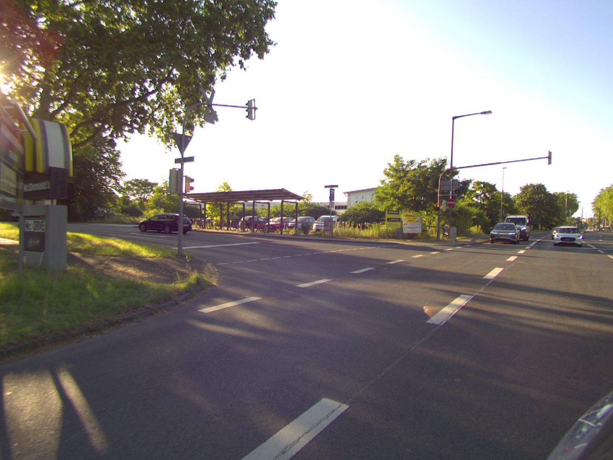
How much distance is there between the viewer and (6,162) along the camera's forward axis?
5.86 metres

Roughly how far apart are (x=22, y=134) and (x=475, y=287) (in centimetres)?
1031

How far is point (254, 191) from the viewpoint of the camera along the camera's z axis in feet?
109

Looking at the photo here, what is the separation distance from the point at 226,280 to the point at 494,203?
65491 millimetres

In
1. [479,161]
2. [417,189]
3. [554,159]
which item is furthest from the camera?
[417,189]

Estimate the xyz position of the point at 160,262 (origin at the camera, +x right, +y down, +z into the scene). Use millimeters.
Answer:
(-4318, 948, 11227)

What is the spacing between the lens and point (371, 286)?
8.93 meters

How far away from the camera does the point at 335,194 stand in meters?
28.6

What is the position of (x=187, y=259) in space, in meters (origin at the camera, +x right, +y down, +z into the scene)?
(-3.91, 0.95, 12.54)

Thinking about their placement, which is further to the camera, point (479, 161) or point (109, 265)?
point (479, 161)

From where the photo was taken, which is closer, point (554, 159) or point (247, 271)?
point (247, 271)

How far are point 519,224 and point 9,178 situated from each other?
40.8 m

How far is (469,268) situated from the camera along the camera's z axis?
1243 cm

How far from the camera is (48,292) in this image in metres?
5.61

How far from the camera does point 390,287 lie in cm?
891

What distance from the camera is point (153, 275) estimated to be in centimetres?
922

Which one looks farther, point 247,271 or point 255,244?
point 255,244

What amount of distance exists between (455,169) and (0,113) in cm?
3329

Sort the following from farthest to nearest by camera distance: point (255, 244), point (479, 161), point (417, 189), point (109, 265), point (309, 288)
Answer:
point (417, 189), point (479, 161), point (255, 244), point (109, 265), point (309, 288)

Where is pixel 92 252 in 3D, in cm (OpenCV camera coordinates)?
(-718, 71, 1255)

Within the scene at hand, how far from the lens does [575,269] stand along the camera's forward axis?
12.8 metres

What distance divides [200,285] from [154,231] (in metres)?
22.3

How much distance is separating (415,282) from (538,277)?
3729mm
